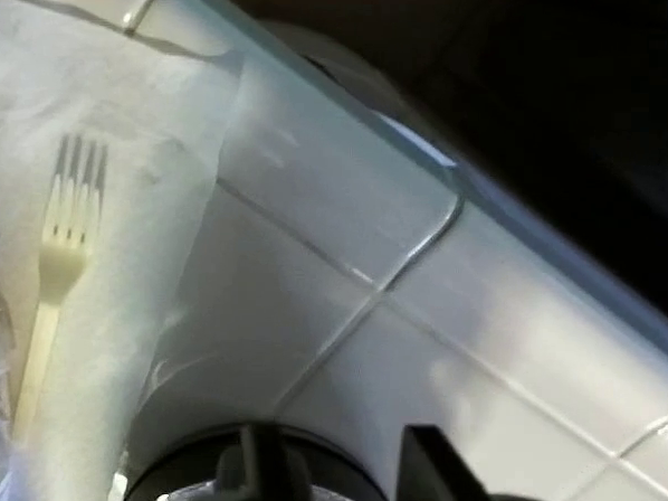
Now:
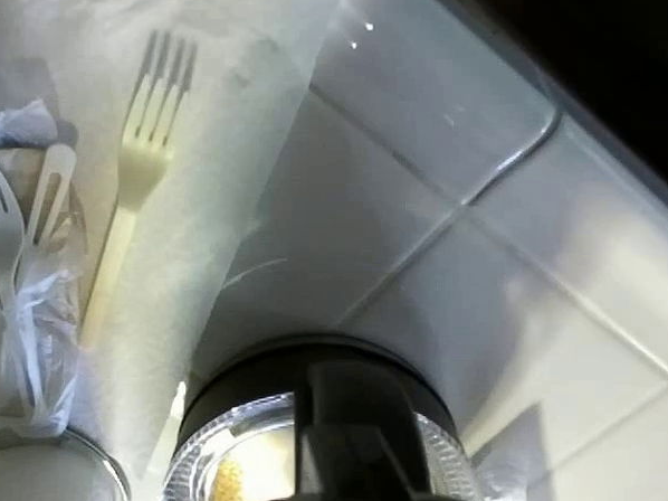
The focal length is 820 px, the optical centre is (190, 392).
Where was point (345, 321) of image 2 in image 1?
[277, 409]
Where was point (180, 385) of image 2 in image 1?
[115, 478]
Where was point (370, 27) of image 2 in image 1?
[268, 124]
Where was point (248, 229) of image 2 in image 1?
[170, 320]
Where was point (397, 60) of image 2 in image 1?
[299, 155]
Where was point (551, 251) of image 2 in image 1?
[470, 333]
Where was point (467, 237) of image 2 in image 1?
[387, 323]
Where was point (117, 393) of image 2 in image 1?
[53, 489]
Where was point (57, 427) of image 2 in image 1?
out of view
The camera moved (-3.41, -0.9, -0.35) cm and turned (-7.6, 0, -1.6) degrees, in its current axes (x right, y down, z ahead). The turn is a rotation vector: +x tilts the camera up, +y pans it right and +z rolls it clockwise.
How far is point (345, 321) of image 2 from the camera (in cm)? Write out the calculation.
Match in image 1: (277, 409)
Lens distortion: small
Without the rotation = (277, 409) rotated by (7.6, 0, 1.6) degrees = (279, 302)
Shift in x = 279 - 345 = -66 px
Pixels from centre = 279 - 190 = 89 px
Depth = (focal length * move right - pixels from centre * move ahead) / shift = (820 * (-3.41) - 89 * (-0.35)) / (-66) = (-2796.2 - (-31.15)) / (-66) = -2765.05 / (-66) = 41.9 cm
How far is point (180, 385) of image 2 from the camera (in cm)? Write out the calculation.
Match in image 1: (115, 478)
Lens distortion: small
Without the rotation = (115, 478) rotated by (7.6, 0, 1.6) degrees = (115, 367)
Shift in x = 115 - 180 = -65 px
Pixels from centre = 115 - 190 = -75 px
Depth = (focal length * move right - pixels from centre * move ahead) / shift = (820 * (-3.41) - (-75) * (-0.35)) / (-65) = (-2796.2 - 26.25) / (-65) = -2822.45 / (-65) = 43.4 cm
